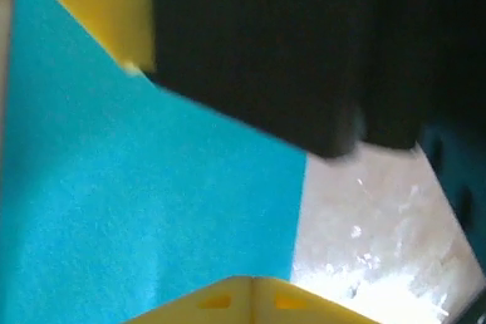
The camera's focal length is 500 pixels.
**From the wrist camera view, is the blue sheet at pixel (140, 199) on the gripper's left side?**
yes

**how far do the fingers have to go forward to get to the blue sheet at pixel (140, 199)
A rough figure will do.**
approximately 0.04 meters

